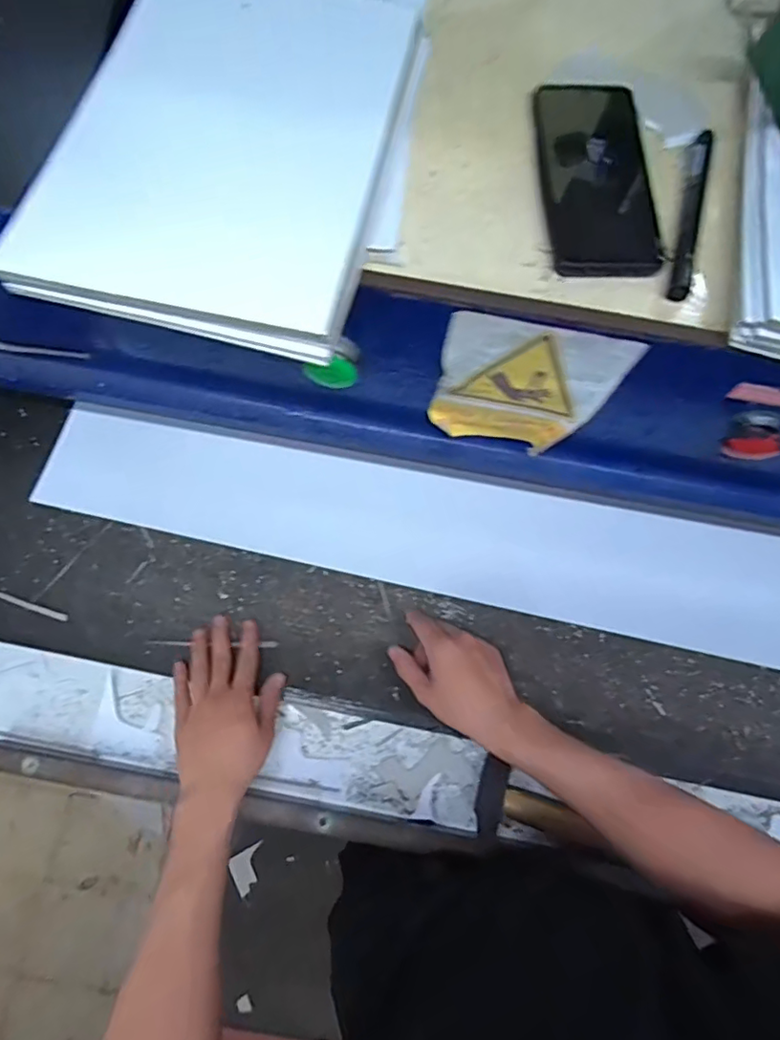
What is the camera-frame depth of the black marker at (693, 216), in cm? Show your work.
Edges: (701, 132), (675, 303)
True size parallel to the image plane ≈ 11.9 cm
Size in the image = √((701 - 675)² + (303 - 132)²) = 173 px
Focal length ≈ 570 px
Depth = focal length · true size / size in the image = 570 · 11.9 / 173 = 39.2 cm
